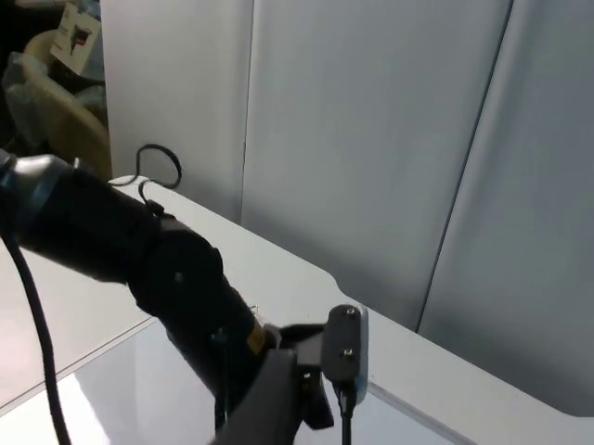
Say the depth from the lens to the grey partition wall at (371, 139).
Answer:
about 0.822 metres
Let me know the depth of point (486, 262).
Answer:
about 0.769 metres
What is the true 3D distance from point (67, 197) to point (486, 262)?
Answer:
about 0.607 metres
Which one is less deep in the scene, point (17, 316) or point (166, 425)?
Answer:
point (166, 425)
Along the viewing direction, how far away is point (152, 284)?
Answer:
about 0.326 metres
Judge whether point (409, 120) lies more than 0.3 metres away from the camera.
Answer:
yes
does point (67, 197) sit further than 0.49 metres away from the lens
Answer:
no
